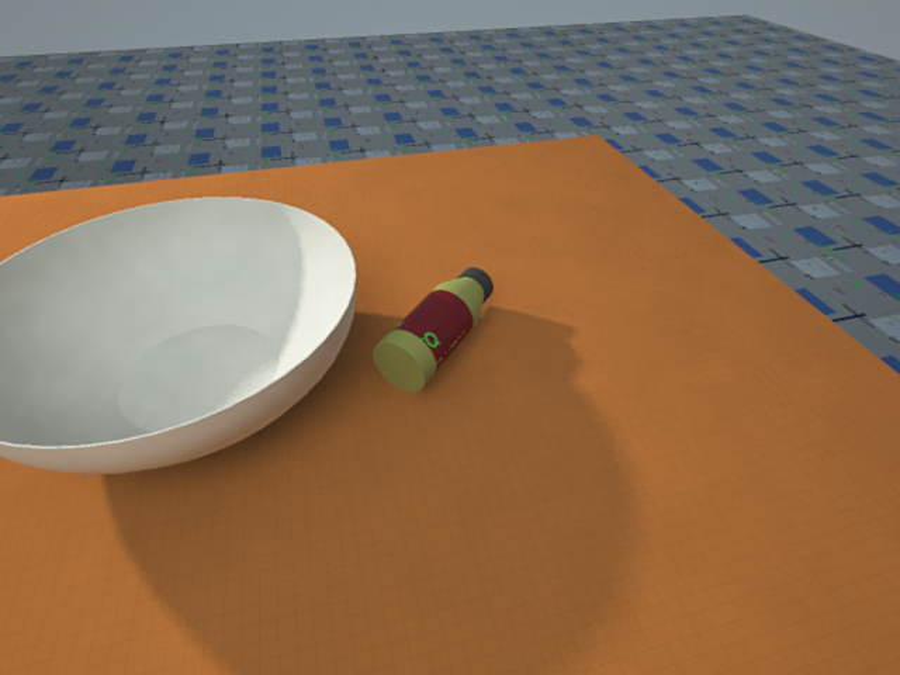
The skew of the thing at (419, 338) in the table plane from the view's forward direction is 30 degrees.
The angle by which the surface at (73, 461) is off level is 81 degrees.
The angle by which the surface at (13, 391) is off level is 43 degrees.
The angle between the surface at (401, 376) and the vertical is 0 degrees.
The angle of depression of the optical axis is 42 degrees.
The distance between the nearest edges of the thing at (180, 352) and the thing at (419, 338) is 2.2 centimeters.
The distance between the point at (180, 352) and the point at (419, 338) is 19.0 centimeters.
